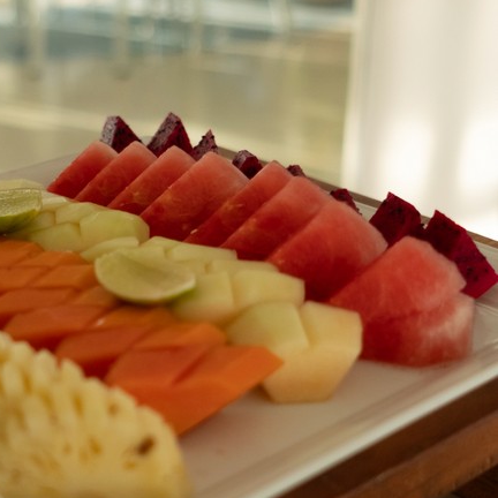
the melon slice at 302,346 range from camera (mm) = 542
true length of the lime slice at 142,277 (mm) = 37
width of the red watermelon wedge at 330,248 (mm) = 44
